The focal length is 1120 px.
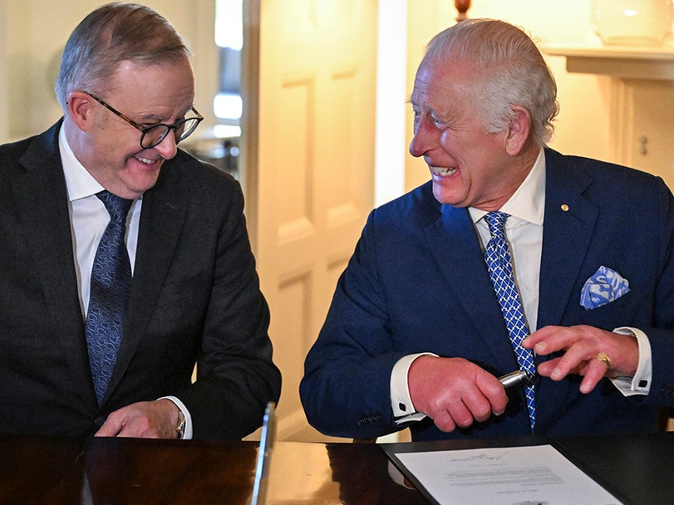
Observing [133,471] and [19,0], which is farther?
[19,0]

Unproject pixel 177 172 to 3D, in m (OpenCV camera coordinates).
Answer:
(-0.30, -0.15, 2.12)

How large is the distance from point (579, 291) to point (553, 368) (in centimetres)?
37

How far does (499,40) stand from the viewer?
198cm

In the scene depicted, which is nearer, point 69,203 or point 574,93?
point 69,203

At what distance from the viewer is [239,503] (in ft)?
4.47

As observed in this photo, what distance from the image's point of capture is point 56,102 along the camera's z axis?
3.46 meters

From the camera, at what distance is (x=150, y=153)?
1.95 meters

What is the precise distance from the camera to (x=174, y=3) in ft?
12.3

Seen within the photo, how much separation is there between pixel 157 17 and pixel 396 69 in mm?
2170

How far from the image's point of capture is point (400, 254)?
6.64ft

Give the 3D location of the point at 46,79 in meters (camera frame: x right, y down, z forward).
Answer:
(-0.88, -0.53, 3.39)

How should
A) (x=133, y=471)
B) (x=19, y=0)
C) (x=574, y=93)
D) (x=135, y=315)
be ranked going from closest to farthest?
(x=133, y=471) → (x=135, y=315) → (x=19, y=0) → (x=574, y=93)

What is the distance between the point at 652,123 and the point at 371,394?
2.13m

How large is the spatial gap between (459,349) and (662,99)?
193 cm

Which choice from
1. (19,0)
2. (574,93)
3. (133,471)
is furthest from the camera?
(574,93)

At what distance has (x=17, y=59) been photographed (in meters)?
3.25

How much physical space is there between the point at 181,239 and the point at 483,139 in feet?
1.88

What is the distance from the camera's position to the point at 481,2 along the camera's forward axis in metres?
3.91

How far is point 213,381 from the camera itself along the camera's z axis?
198 cm

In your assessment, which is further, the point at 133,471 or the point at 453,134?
the point at 453,134

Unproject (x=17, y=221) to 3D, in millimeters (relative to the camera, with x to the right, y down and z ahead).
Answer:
(-562, -55, 1963)

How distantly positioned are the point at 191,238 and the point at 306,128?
5.28ft
